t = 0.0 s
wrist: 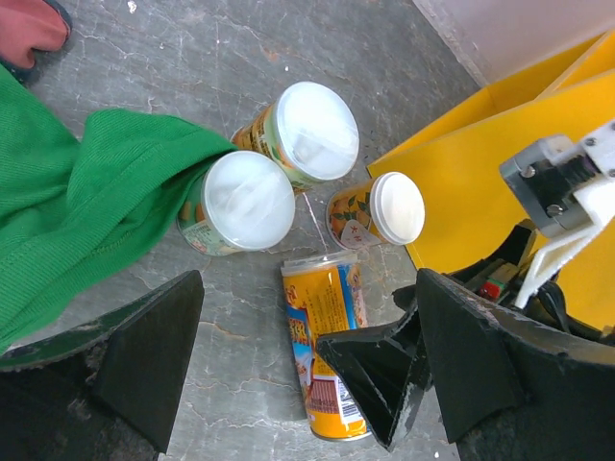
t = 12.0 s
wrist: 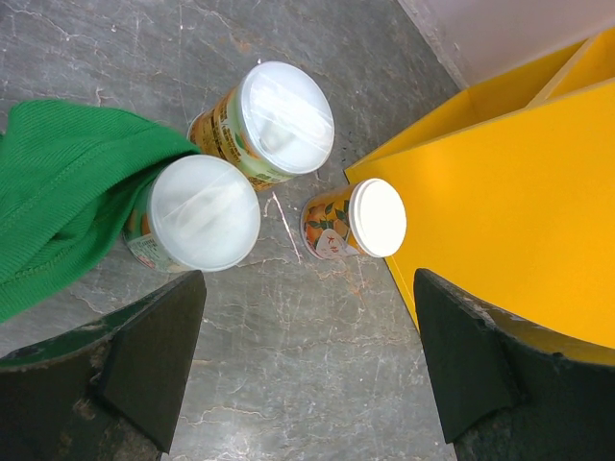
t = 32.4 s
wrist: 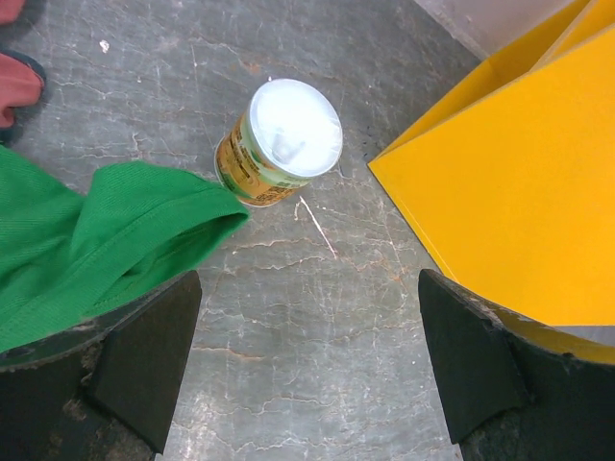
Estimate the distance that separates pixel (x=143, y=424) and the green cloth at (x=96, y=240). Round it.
Approximately 16 centimeters.
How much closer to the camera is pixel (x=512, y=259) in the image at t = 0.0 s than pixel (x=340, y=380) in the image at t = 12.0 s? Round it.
12 centimeters.
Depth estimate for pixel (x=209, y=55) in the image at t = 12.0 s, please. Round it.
Approximately 31 centimeters.
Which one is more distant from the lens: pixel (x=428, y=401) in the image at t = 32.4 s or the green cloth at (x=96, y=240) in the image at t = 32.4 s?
Pixel (x=428, y=401) in the image at t = 32.4 s.
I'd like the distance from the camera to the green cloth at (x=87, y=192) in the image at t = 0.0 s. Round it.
Approximately 22 centimeters.
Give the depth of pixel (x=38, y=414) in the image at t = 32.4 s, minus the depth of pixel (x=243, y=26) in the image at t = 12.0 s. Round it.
-27 centimeters.
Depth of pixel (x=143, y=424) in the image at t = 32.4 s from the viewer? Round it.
Approximately 10 centimeters.
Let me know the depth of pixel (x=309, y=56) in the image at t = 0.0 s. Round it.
Approximately 40 centimeters.
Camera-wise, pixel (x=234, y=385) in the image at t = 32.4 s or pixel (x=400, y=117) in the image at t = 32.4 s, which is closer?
Pixel (x=234, y=385) in the image at t = 32.4 s.
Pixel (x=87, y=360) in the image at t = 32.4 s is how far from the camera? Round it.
Approximately 8 centimeters.
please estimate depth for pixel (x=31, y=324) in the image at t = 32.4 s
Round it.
Approximately 19 centimeters.
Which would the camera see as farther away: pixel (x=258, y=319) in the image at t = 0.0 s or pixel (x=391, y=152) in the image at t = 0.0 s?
Pixel (x=391, y=152) in the image at t = 0.0 s.
